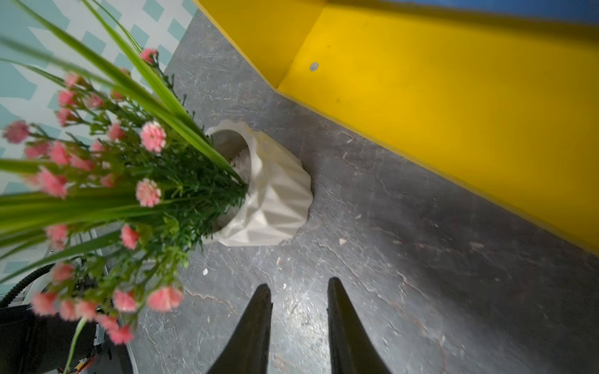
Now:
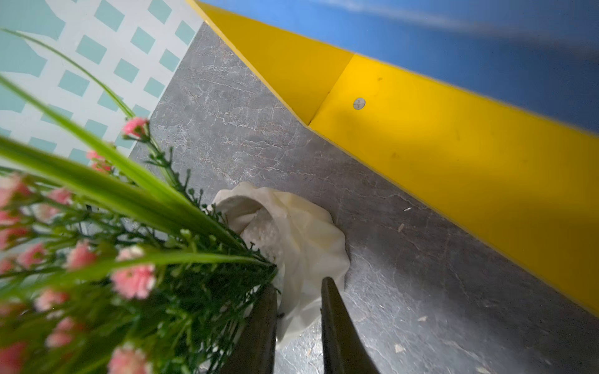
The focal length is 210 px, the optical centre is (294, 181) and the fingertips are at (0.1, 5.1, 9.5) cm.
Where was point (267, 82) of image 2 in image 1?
[243, 52]
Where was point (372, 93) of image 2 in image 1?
[323, 57]
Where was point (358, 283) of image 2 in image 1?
[315, 201]
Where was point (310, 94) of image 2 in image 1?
[276, 61]
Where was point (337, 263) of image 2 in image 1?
[300, 190]
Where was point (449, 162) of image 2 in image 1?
[374, 99]
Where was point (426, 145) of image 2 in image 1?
[359, 90]
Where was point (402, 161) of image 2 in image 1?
[344, 104]
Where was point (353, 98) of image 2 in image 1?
[310, 63]
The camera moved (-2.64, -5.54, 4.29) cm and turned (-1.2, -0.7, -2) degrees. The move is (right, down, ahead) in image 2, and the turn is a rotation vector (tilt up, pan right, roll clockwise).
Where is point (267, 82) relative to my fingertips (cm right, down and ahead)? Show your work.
Match in image 1: (243, 52)
Lens distortion: small, but non-square pixels can throw off triangulation
Estimated depth ~ 14.2 cm
Right of the camera ~ -1.8 cm
Down from the camera ~ -6.2 cm
Offset = (right, down, depth) - fingertips = (-1.8, -6.2, 14.2) - (0.1, 5.1, 9.5) = (-1.9, -11.3, 4.7) cm
Between the fingers? no
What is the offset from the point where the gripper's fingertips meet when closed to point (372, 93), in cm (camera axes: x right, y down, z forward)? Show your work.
Match in image 1: (323, 57)
Lens distortion: small
With the camera's turn undone = (323, 57) rotated by (1.2, 0.7, 2) degrees = (330, 52)
Disparity in x = 330 - 372 = -42 px
Pixels from centre = 330 - 294 = 36 px
Depth = (focal length * move right - pixels from centre * move ahead) / disparity = (210 * (-2.64) - 36 * 4.29) / (-42) = (-554.4 - 154.44) / (-42) = -708.84 / (-42) = 16.9 cm
Right of the camera ~ 6.3 cm
Down from the camera ~ -6.6 cm
Offset = (right, down, depth) - fingertips = (6.3, -6.6, 16.9) - (0.1, 5.1, 9.5) = (6.2, -11.7, 7.4) cm
Between the fingers? no
